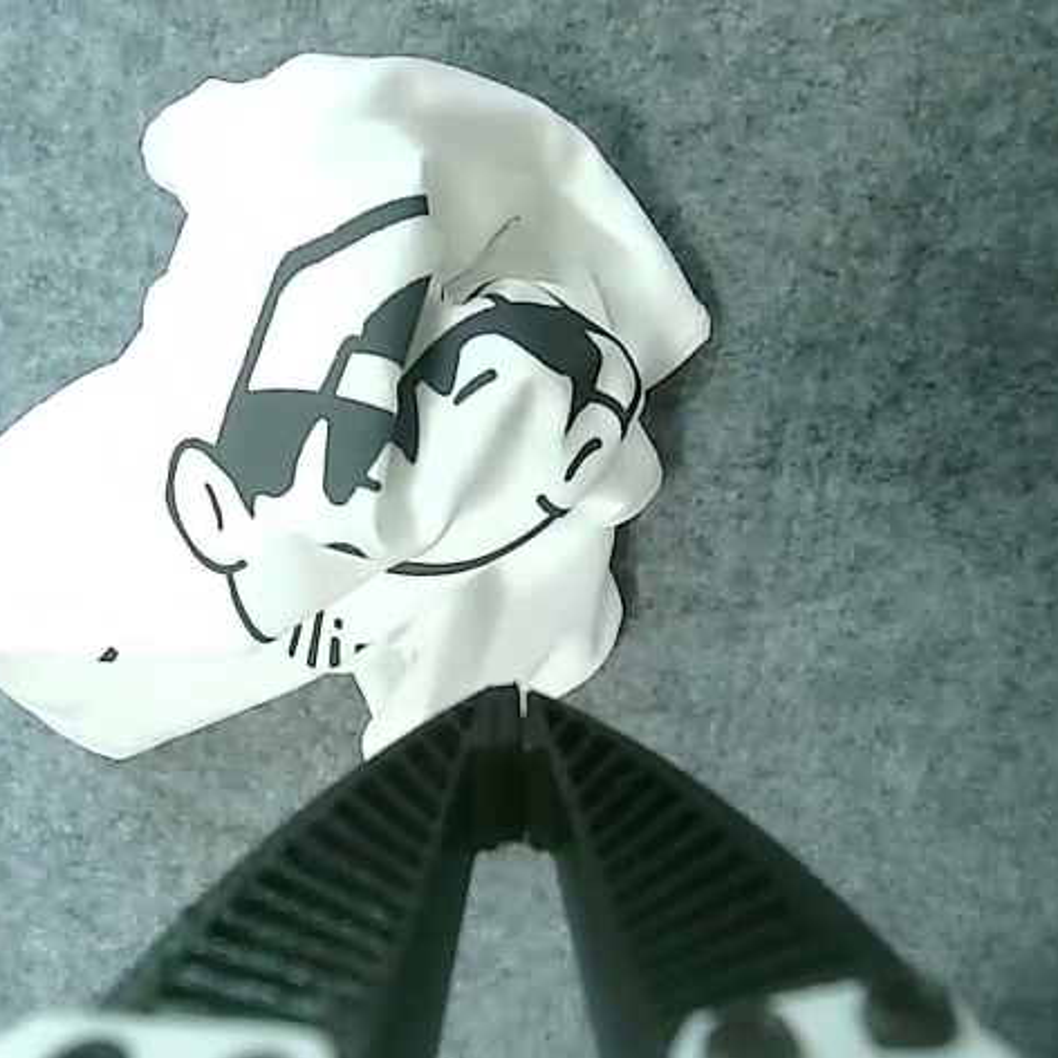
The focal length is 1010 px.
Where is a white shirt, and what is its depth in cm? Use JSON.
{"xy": [317, 359], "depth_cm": 17.9}
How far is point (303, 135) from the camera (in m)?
0.188
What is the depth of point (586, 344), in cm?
20.4
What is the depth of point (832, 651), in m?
0.253
